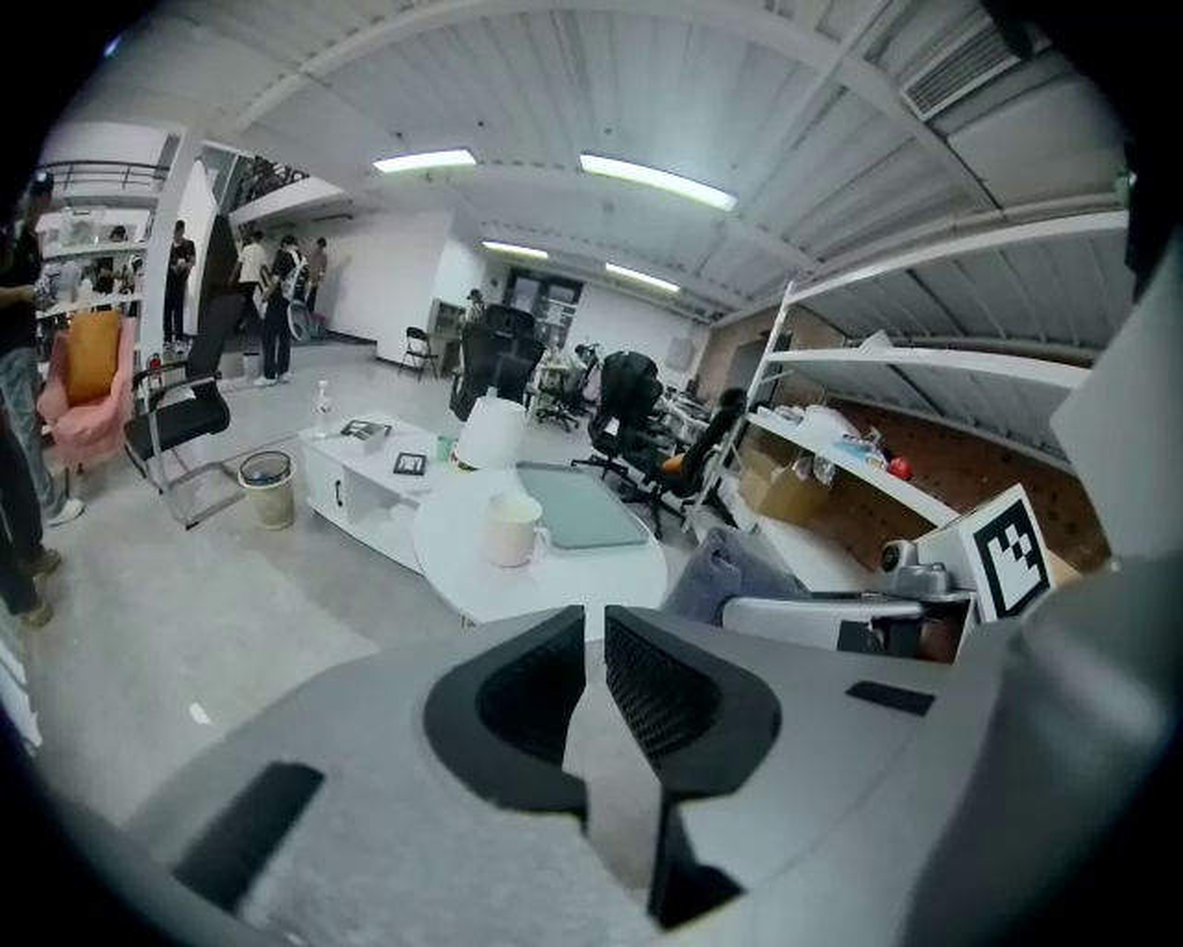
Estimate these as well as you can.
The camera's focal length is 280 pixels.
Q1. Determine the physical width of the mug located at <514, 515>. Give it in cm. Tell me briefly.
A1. Maybe 8.8 cm.

